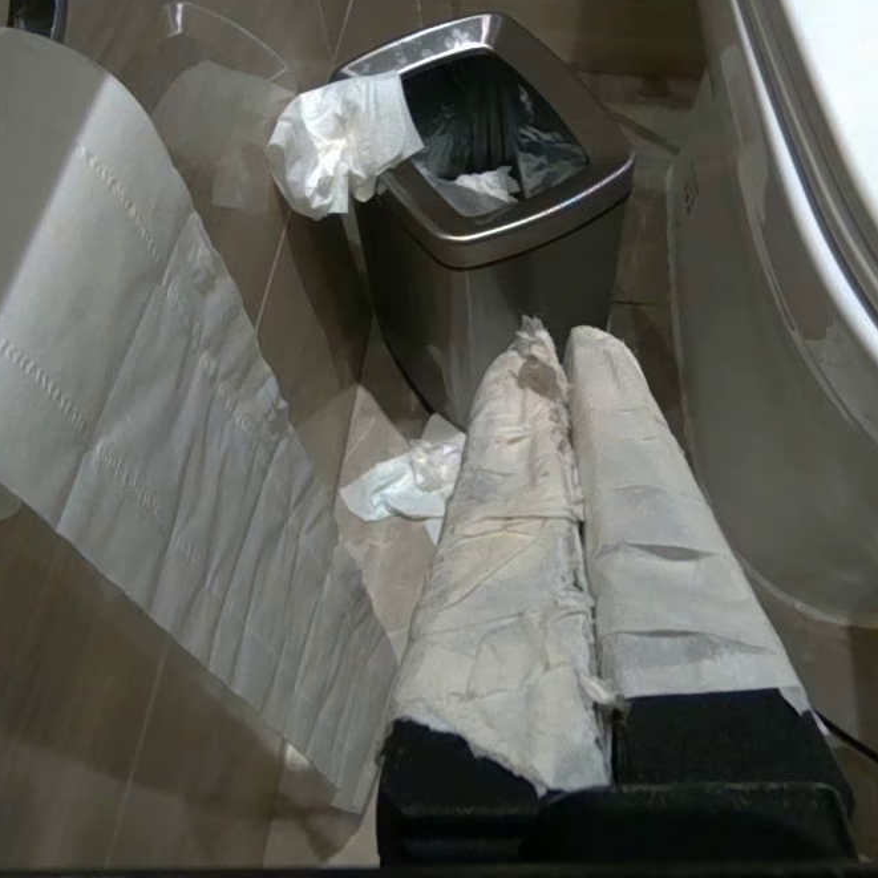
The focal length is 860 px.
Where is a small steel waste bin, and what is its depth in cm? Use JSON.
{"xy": [472, 271], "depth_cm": 61.4}
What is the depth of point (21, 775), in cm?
35.1
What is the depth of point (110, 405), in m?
0.213
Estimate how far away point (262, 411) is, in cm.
30.9
